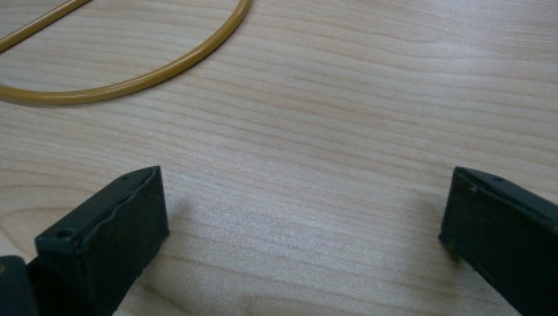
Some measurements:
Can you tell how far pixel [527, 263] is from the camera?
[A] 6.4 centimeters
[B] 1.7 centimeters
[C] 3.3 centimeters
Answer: [A]
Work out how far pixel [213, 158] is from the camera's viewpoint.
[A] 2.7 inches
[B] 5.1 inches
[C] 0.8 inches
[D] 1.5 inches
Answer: [B]
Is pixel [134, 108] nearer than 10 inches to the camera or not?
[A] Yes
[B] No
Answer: [A]
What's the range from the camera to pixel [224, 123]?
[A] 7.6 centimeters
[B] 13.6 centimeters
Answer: [B]
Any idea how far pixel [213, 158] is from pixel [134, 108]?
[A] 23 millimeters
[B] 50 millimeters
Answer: [B]
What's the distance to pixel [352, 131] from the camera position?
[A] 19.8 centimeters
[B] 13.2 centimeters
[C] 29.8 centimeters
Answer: [B]
